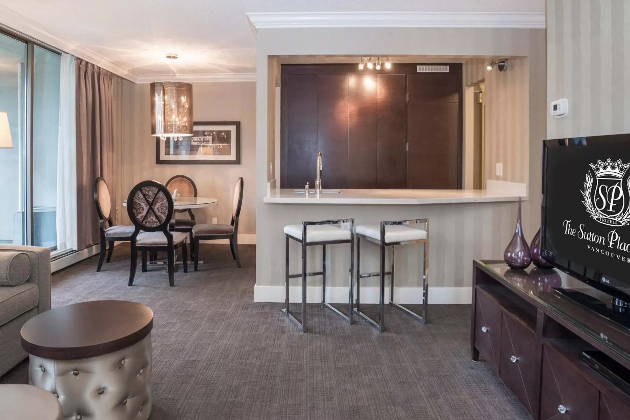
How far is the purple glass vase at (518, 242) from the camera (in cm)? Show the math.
Edges: (519, 197), (528, 266)
Actual size ≈ 38.1 cm
Size in the image = sqrt((528 - 519)^2 + (266 - 197)^2) = 70 px
Focal length ≈ 430 px
Distance = focal length * actual size / size in the image = 430 * 38.1 / 70 = 234.0 cm
